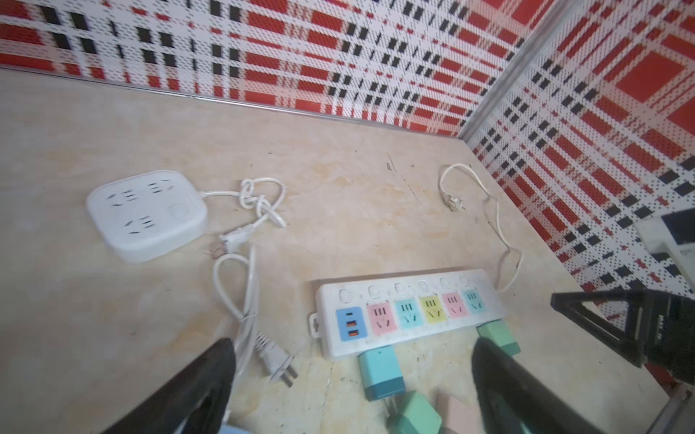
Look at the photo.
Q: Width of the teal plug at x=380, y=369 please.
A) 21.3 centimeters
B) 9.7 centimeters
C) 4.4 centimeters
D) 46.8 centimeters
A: C
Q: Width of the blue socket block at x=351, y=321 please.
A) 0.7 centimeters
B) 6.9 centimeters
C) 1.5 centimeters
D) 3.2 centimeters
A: D
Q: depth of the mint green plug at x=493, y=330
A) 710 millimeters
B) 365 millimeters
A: B
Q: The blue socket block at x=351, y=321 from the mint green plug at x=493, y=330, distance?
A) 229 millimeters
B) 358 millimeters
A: A
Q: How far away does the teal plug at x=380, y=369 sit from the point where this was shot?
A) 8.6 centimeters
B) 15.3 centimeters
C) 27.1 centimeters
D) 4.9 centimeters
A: C
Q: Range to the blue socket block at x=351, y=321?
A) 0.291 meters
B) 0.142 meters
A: A
